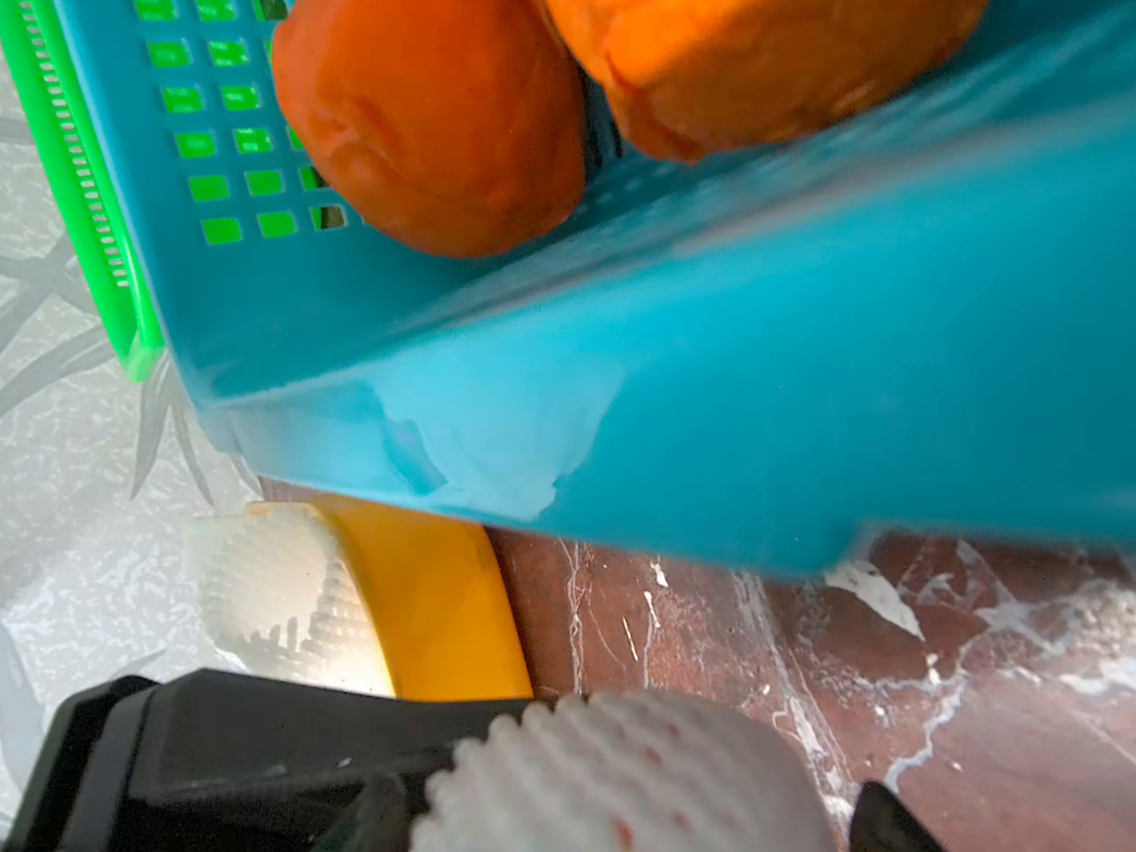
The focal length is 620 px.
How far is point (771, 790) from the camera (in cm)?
8.8
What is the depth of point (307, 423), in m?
0.094
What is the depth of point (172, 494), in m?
0.688
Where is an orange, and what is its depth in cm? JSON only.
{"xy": [750, 12], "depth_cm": 7.6}
